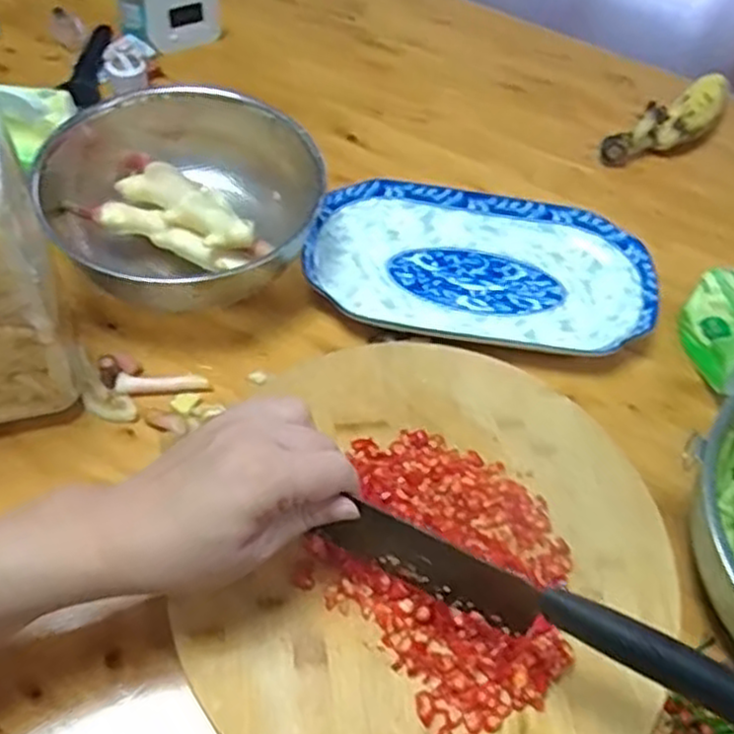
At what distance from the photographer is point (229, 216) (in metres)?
0.560

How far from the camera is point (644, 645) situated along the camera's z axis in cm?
36.4

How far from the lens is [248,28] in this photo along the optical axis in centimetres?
85.2

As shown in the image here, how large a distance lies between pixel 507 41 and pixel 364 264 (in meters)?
0.378

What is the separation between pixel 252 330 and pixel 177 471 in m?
0.223

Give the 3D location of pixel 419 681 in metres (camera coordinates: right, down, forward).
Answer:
(0.031, 0.183, 0.438)

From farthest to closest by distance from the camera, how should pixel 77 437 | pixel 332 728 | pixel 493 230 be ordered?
pixel 493 230, pixel 77 437, pixel 332 728

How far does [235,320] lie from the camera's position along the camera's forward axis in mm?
593

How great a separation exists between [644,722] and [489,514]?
0.148 meters

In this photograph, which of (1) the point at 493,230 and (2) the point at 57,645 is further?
(1) the point at 493,230

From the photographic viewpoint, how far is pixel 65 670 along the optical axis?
442 millimetres

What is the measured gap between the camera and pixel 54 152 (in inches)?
22.69

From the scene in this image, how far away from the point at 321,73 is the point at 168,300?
0.384 m

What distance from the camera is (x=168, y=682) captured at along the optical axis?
1.461 ft

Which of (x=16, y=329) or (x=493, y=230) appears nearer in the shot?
(x=16, y=329)

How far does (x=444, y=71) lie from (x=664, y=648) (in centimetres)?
63.2

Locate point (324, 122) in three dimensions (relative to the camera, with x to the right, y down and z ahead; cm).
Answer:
(-4.2, -24.0, 74.0)

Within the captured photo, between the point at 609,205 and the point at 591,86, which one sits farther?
the point at 591,86

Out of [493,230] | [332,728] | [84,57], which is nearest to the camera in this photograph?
[332,728]

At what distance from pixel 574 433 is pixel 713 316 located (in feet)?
0.564

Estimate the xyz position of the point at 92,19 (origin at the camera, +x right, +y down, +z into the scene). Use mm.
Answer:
(-289, -366, 791)

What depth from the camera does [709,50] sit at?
2326 millimetres

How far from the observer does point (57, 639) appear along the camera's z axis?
1.474 ft
